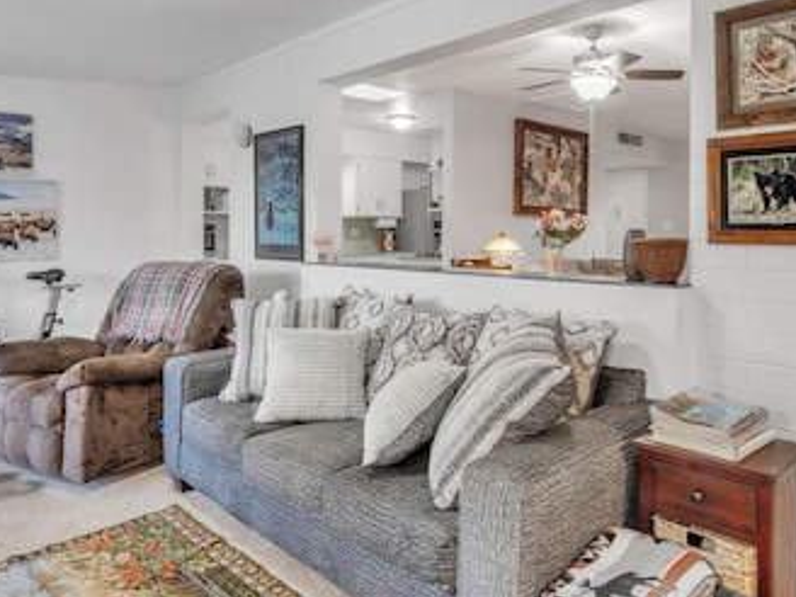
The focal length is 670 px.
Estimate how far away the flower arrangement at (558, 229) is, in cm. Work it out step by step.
Opposite edges: (536, 227), (587, 227)
Actual span ≈ 22.9 cm
Span in pixels = 587 - 536 = 51 px
Distance = focal length · actual span / span in pixels = 670 · 22.9 / 51 = 300.8 cm
